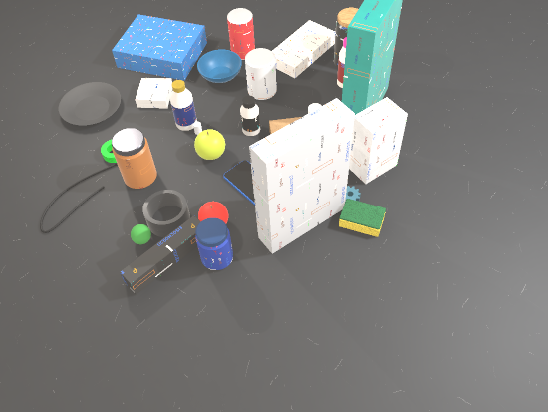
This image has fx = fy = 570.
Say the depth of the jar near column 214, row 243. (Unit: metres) 1.084 m
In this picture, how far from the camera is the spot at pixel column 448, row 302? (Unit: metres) 1.105 m
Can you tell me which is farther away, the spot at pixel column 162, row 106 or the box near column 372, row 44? The spot at pixel column 162, row 106
